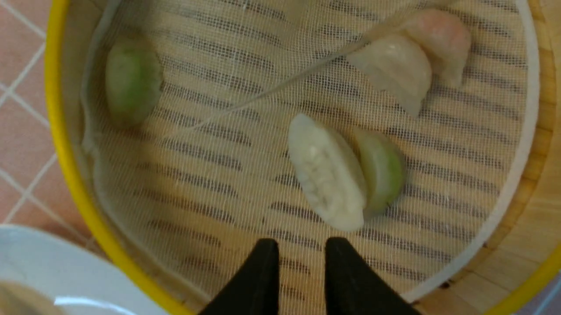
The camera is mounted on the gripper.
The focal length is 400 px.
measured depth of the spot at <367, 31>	220 mm
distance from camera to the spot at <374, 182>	210 mm
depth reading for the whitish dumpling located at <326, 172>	203 mm
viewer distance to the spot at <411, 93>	218 mm
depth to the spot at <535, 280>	188 mm
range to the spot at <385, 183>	210 mm
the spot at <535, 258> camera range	200 mm
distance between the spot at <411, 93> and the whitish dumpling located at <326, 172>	66 mm
